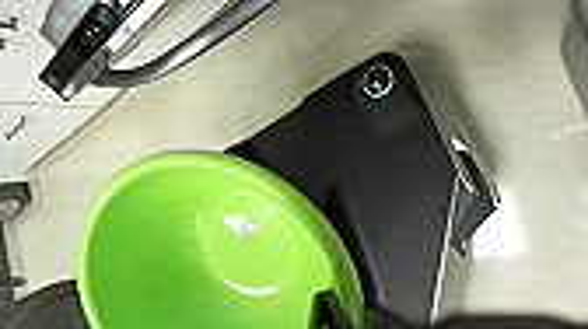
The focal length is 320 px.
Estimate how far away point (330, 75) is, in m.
0.901
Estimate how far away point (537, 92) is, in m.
0.649
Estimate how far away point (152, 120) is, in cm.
141.5
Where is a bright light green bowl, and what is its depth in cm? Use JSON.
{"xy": [211, 250], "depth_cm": 17.9}
